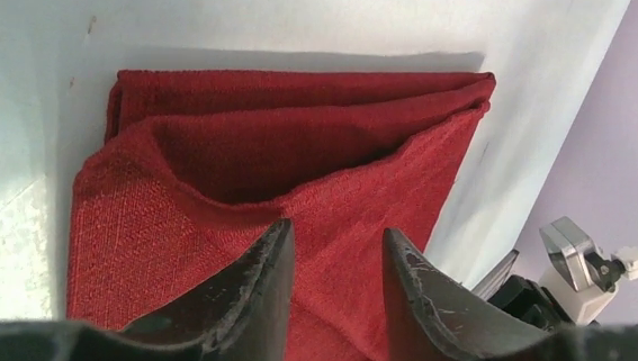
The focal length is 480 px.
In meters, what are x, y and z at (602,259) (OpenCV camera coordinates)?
(0.200, 0.055, 0.329)

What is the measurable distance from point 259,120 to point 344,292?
0.498 ft

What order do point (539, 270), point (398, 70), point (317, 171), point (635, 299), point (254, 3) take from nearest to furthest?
1. point (254, 3)
2. point (317, 171)
3. point (398, 70)
4. point (635, 299)
5. point (539, 270)

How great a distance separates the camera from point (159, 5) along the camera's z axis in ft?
0.403

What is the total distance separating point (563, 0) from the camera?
361mm

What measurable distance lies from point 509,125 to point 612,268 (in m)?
0.142

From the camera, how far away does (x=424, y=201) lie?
1.014ft

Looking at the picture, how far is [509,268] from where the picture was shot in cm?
80.3

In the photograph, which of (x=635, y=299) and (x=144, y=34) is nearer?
(x=144, y=34)

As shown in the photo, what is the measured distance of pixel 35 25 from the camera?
10.4 centimetres

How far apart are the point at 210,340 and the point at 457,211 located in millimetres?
373

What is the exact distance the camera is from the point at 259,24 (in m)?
0.150

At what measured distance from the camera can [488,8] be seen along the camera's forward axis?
0.878ft

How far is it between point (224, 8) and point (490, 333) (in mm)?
112

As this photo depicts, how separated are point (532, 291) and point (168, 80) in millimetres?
328

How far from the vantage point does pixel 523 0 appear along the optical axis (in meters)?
0.299

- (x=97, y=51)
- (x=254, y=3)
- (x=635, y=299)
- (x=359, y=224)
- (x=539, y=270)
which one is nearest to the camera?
(x=97, y=51)

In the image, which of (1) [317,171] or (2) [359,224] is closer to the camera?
(1) [317,171]

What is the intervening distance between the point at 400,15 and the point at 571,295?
259 mm

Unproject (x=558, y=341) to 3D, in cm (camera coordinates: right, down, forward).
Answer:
(1.7, 1.2, 3.4)

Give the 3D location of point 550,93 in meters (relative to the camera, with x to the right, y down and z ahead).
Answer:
(0.230, -0.086, 0.467)

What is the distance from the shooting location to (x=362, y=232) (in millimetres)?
262

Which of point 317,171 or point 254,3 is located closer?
point 254,3
